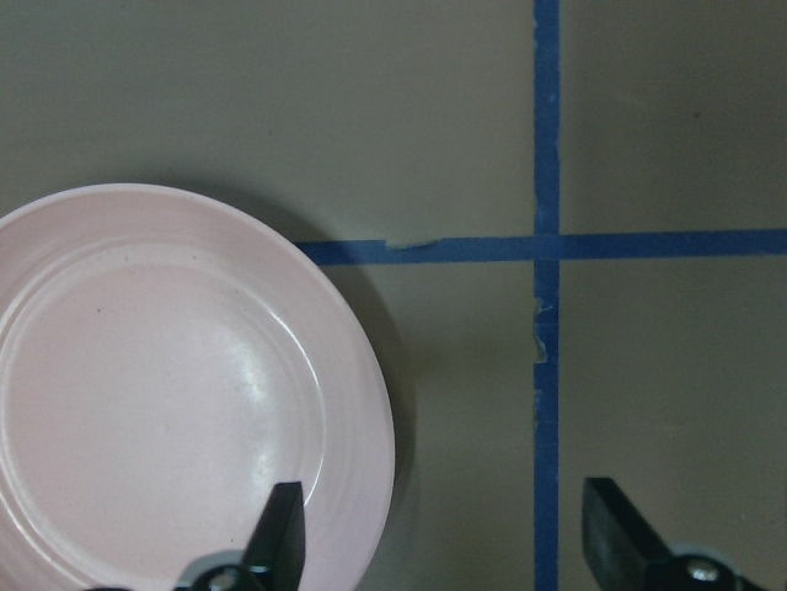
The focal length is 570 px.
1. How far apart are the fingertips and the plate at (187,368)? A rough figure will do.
Approximately 13 cm
